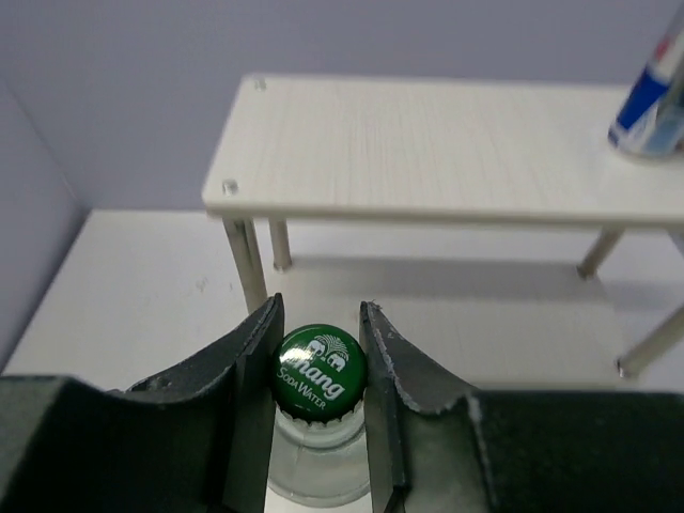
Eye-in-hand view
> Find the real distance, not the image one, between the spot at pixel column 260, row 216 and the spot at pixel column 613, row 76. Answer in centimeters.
About 60.0cm.
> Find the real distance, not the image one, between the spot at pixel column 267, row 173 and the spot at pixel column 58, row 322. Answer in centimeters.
About 50.7cm.
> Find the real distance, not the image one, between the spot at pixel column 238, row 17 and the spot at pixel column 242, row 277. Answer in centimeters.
About 37.1cm.
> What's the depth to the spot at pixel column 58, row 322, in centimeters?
About 63.4cm.
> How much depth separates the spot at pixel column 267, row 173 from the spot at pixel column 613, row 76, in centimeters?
About 27.8cm.
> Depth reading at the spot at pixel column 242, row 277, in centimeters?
About 39.0cm.
